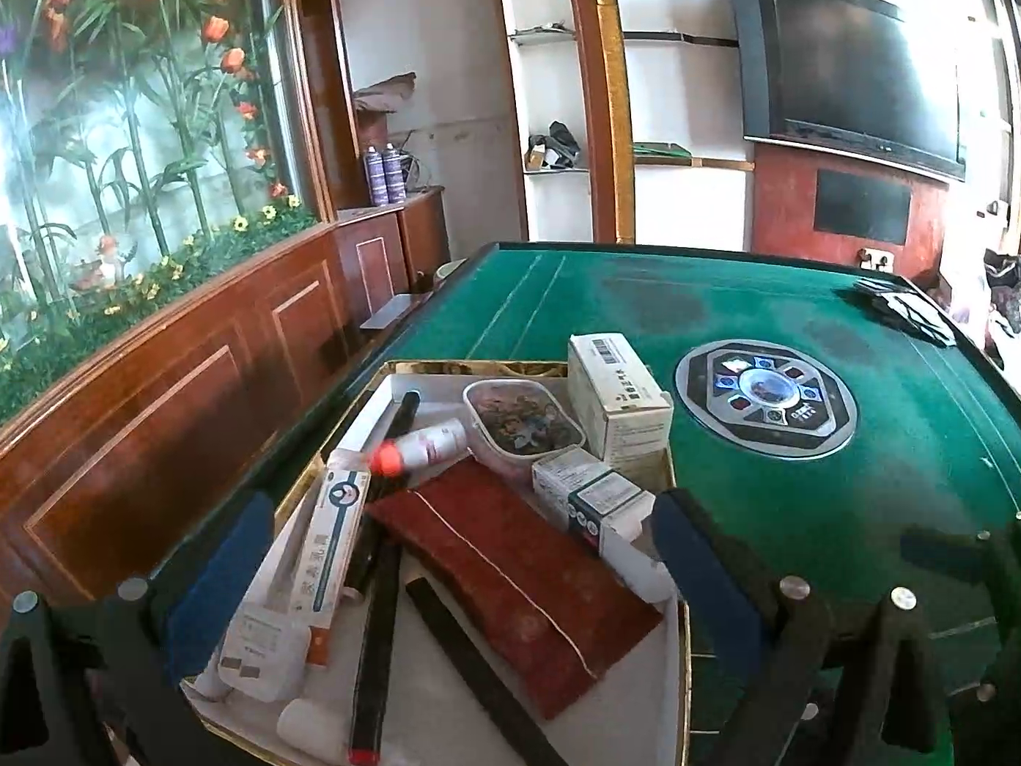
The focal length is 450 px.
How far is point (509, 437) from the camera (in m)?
0.30
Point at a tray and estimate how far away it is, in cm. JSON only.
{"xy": [427, 698], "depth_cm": 17.2}
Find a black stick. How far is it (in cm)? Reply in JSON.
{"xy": [525, 737], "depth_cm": 14.3}
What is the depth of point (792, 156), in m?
1.24
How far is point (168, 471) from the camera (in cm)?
84.3
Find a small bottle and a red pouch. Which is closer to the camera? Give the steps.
Small bottle: at (439, 443), depth: about 31.3 cm
Red pouch: at (549, 605), depth: about 19.6 cm
Compare the depths: 19.6 < 31.3
Closer to the camera: red pouch
